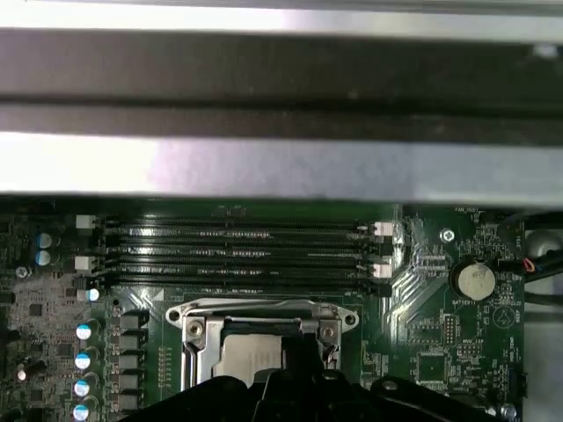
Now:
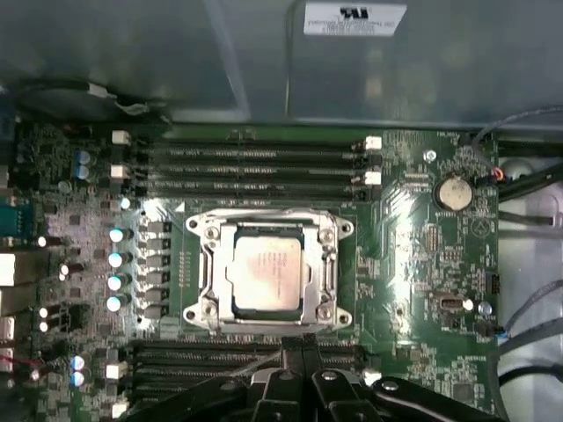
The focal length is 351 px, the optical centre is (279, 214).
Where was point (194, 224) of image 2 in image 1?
[175, 316]
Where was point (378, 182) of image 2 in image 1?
[388, 273]
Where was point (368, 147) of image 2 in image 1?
[377, 233]
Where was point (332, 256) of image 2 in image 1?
[334, 355]
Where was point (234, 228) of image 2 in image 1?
[221, 323]
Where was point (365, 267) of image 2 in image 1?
[372, 364]
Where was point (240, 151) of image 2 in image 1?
[228, 231]
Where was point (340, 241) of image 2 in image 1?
[344, 335]
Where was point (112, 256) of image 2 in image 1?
[78, 357]
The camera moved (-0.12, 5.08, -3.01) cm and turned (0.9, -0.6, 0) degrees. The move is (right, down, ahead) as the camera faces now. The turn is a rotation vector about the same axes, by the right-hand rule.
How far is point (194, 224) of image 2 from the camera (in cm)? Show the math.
Same point in image 1: (175, 316)
Lens distortion: small
Without the rotation = (175, 316) rotated by (-0.9, 0.6, 0) degrees = (179, 322)
Shift in y = 322 − 224 = 98 px
Pixels from centre = 322 − 214 = 108 px
Depth = (focal length × move down − pixels from centre × move ahead) ÷ shift = (351 × 5.08 − 108 × (-3.01)) ÷ 98 = (1783.08 − (-325.08)) ÷ 98 = 2108.16 ÷ 98 = 21.5 cm
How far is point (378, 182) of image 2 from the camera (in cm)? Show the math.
Same point in image 1: (388, 273)
Lens distortion: small
Without the rotation = (388, 273) rotated by (-0.9, 0.6, 0) degrees = (392, 279)
Shift in y = 279 − 182 = 97 px
Pixels from centre = 279 − 214 = 65 px
Depth = (focal length × move down − pixels from centre × move ahead) ÷ shift = (351 × 5.08 − 65 × (-3.01)) ÷ 97 = (1783.08 − (-195.65)) ÷ 97 = 1978.73 ÷ 97 = 20.4 cm
